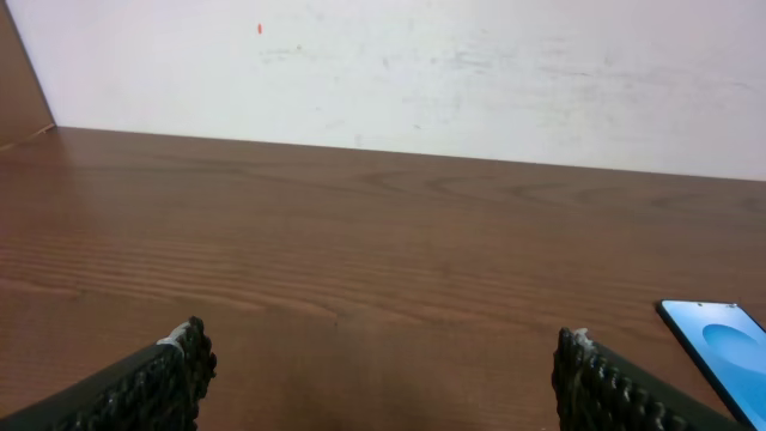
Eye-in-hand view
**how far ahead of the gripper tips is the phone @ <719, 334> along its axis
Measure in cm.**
About 17.2 centimetres along the axis.

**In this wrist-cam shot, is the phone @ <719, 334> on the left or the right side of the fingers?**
Easy: right.

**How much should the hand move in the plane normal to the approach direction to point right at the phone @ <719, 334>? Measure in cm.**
You'd move 27.6 centimetres to the right and 15.6 centimetres down.

